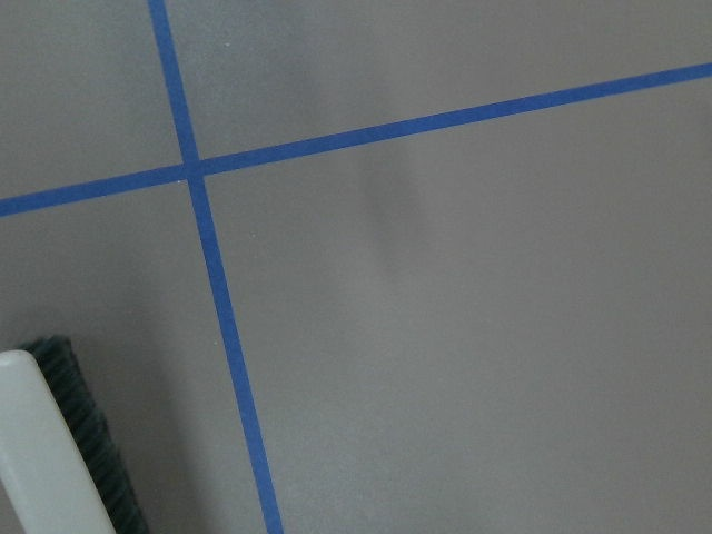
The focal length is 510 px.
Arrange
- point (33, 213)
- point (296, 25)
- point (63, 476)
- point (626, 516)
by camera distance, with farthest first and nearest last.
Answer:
point (626, 516) → point (296, 25) → point (33, 213) → point (63, 476)

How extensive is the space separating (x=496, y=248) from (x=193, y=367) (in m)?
0.210

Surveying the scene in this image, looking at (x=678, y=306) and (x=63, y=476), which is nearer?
(x=63, y=476)

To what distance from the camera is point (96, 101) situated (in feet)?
1.026

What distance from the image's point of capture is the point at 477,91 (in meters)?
0.345

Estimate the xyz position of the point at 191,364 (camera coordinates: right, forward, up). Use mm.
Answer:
(-102, 318, -61)

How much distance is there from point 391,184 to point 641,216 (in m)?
0.179

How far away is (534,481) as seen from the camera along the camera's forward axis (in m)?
0.346

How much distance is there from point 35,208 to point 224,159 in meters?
0.115

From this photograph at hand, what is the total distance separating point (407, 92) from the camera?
33.8 cm

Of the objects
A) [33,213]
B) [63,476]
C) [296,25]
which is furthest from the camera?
[296,25]

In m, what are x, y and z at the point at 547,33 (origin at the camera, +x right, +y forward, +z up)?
(0.130, 0.352, 0.158)

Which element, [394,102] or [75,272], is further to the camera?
[394,102]

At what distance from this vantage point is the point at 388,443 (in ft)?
1.094

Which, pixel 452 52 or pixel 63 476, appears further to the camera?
pixel 452 52

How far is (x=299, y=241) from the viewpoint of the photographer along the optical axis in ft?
1.076

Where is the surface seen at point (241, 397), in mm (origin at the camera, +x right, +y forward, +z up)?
(-72, 322, -83)

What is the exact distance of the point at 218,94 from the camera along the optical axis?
1.058 ft

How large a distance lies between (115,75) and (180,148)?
0.059 m

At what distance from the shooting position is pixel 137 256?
315 mm

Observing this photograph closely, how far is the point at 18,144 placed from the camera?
30.6 cm

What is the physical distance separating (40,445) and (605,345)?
34.5 centimetres

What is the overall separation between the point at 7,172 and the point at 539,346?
0.352 meters
